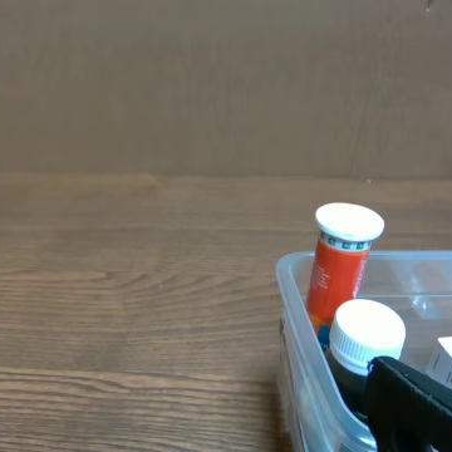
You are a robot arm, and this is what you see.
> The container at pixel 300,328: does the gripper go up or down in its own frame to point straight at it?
Down.
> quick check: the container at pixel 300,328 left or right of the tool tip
Right.
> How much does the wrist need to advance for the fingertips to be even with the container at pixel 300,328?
Around 8.9 centimeters.
